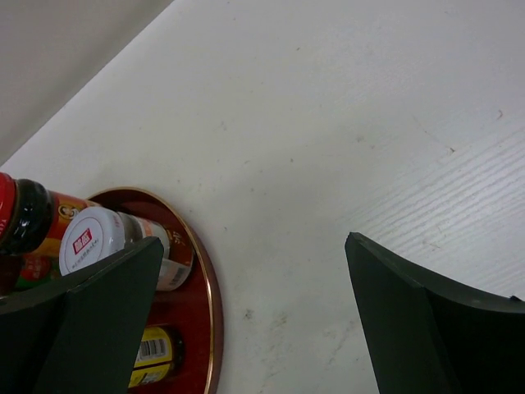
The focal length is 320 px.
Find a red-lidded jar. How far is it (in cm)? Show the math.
Position in the image: (37, 215)
Opposite edges: (46, 255), (49, 190)
Apparent size = √((49 − 46)² + (255 − 190)²) = 65 px
Real size ≈ 5.6 cm
Depth = focal length × real size / apparent size = 320 × 5.6 / 65 = 27.6 cm
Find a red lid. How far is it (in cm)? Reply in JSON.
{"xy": [8, 189], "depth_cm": 24.5}
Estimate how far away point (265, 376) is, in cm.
24.8
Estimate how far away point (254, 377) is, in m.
0.25
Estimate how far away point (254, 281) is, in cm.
27.4
